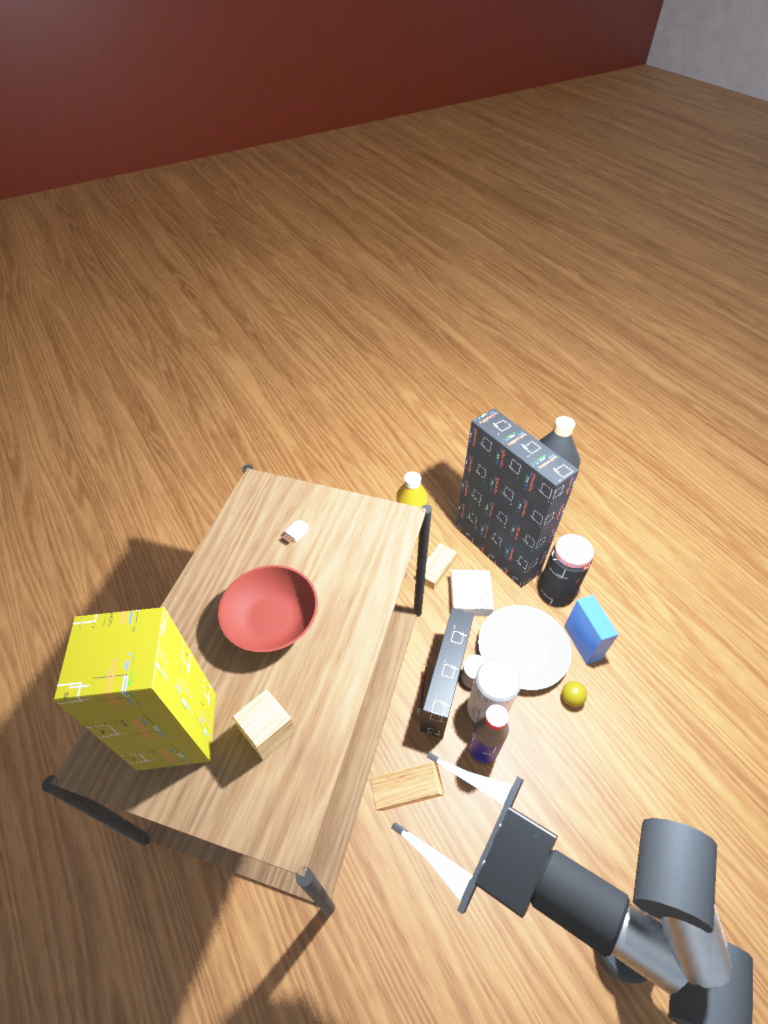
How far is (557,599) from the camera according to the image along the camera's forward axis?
1.035 meters

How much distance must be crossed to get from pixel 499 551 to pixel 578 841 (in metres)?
0.480

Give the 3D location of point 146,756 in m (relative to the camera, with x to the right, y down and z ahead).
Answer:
(-0.235, 0.242, 0.567)

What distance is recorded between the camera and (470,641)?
1.015 metres

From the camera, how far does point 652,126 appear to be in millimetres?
2679

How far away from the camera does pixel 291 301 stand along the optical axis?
5.661 feet

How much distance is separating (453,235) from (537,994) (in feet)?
6.631

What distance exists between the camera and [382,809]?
1.886 feet

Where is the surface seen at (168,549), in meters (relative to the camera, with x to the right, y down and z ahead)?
(-0.431, 0.075, 1.144)

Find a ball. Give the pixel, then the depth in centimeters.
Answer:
[574,693], 91.5 centimeters

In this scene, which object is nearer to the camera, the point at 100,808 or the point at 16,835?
the point at 100,808

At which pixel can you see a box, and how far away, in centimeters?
(512, 495), 96.1 centimeters

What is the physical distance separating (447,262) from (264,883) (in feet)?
5.759

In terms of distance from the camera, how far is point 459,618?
93.8 centimetres

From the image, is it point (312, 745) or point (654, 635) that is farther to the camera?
point (654, 635)

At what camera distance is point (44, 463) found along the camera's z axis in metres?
1.297

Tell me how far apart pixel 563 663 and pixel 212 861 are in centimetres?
61.3

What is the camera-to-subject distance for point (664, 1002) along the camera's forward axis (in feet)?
2.316
